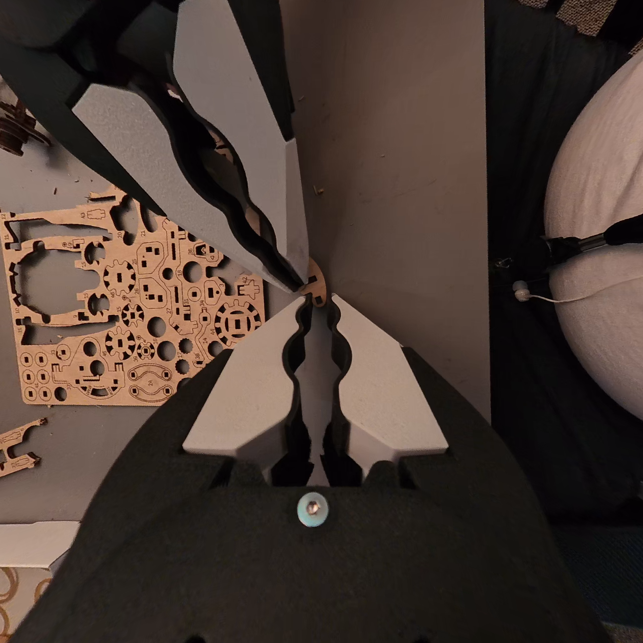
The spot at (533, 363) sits 26.0 cm from the camera.
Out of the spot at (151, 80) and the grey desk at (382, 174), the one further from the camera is the grey desk at (382, 174).
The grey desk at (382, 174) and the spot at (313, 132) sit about 4.7 cm from each other.
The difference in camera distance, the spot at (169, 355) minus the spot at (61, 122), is 8.1 cm.
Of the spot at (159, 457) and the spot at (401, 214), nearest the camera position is the spot at (159, 457).
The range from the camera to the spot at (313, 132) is 15.5 cm.
